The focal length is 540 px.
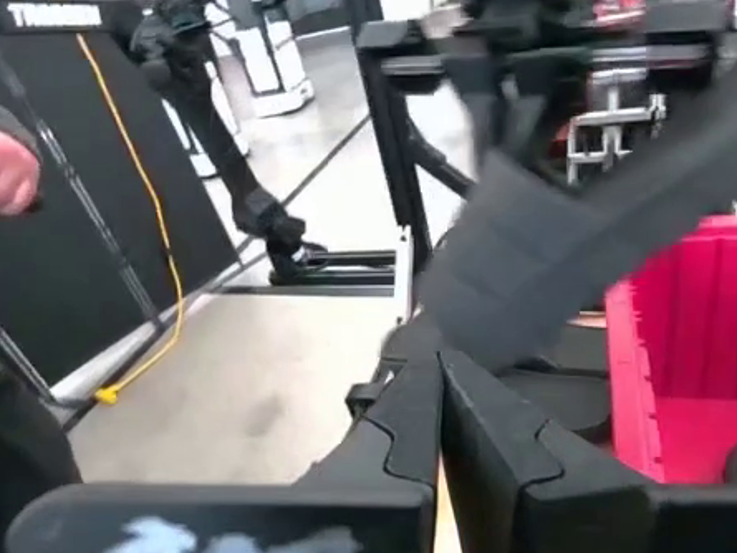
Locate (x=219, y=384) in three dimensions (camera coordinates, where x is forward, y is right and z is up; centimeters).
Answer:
(203.2, -56.2, -41.0)

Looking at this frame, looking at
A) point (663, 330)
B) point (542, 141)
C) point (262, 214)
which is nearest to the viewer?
point (542, 141)

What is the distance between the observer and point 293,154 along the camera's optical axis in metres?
3.897

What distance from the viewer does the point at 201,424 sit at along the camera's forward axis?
6.132 feet

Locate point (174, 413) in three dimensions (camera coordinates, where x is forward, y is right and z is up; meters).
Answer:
(1.960, -0.706, -0.499)

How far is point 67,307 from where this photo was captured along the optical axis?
7.325ft

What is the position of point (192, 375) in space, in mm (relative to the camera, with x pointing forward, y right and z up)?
(2129, -693, -390)

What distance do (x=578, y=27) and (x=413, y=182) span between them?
18.71 inches

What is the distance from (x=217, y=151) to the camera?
766mm

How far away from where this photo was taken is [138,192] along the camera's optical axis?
2.442m

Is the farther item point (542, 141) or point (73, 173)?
point (73, 173)

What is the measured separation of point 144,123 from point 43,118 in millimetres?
420

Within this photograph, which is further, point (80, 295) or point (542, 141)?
point (80, 295)

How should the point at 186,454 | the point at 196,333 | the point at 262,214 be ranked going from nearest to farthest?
the point at 262,214 < the point at 186,454 < the point at 196,333

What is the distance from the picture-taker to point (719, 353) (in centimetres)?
49.0

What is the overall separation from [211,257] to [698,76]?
8.828ft

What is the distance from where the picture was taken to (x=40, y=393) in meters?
2.148

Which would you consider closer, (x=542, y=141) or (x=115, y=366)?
(x=542, y=141)

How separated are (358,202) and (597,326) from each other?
2440mm

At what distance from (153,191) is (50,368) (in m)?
0.876

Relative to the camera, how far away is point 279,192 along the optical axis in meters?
3.375

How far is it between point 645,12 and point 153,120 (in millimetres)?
2571

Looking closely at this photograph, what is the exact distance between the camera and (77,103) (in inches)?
87.54
